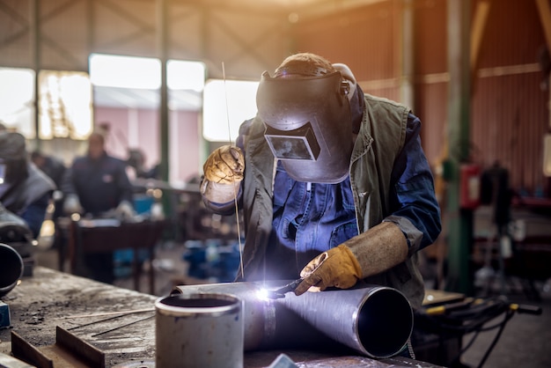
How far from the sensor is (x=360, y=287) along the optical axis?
1.52 meters

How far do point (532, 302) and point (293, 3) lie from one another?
31.4 ft

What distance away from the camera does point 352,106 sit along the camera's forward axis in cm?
187

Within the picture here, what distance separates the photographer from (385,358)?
4.86 ft

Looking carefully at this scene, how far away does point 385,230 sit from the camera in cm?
165

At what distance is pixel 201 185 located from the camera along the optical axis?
2004mm

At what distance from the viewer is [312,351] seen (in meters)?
1.55

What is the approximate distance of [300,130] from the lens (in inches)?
61.4

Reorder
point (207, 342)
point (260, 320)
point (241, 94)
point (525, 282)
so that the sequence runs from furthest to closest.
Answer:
point (241, 94)
point (525, 282)
point (260, 320)
point (207, 342)

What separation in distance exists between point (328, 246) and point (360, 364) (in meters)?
0.50

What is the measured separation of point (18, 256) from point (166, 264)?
628 cm

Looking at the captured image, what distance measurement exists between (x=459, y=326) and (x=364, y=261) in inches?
52.8

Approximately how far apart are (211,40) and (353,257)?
1239 cm

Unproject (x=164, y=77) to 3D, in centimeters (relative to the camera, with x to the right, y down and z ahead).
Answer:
(-191, -182, 1004)

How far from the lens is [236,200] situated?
76.9 inches

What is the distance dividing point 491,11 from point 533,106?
1.86m

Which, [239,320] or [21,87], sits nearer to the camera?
[239,320]

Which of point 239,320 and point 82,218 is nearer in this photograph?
point 239,320

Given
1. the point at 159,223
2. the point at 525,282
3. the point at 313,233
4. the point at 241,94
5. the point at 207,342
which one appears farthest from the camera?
the point at 241,94

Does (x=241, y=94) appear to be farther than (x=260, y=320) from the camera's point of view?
Yes

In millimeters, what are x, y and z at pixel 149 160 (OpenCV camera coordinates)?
(-3768, -696, 17469)

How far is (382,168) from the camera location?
1.86 meters

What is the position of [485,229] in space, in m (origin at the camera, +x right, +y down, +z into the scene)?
(3.26, 0.70, 9.10)
